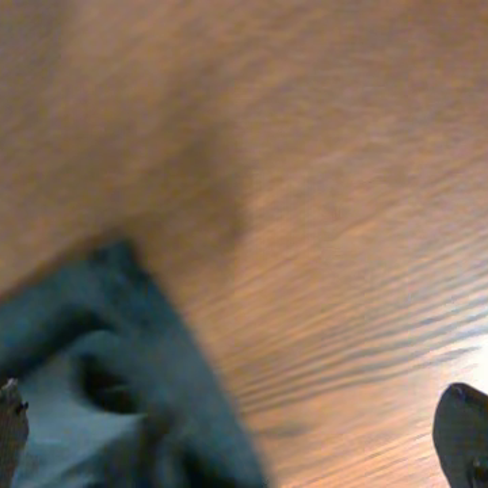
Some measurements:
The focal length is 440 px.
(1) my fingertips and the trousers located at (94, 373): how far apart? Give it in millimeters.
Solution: 134 millimetres
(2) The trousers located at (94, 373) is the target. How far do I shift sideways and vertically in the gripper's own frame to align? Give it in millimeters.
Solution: 65 millimetres left, 72 millimetres down
